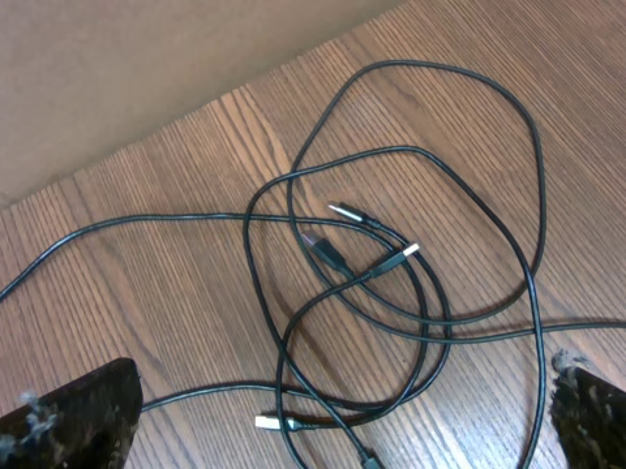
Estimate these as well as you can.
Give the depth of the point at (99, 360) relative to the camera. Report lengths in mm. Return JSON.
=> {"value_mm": 342}
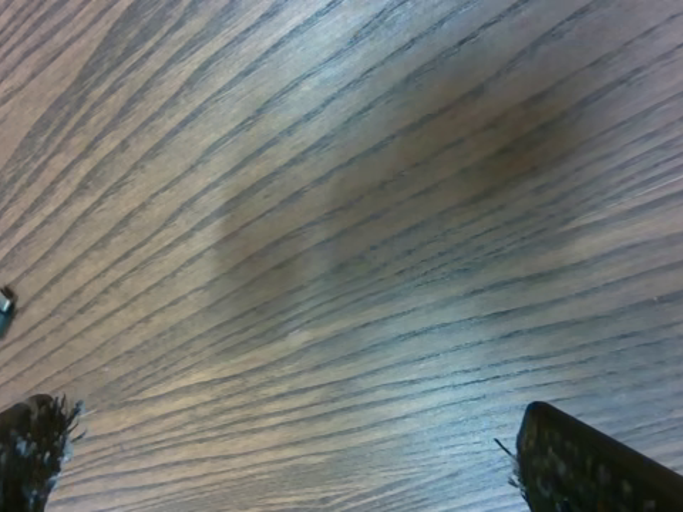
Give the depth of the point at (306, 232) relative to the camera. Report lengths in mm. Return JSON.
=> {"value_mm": 151}
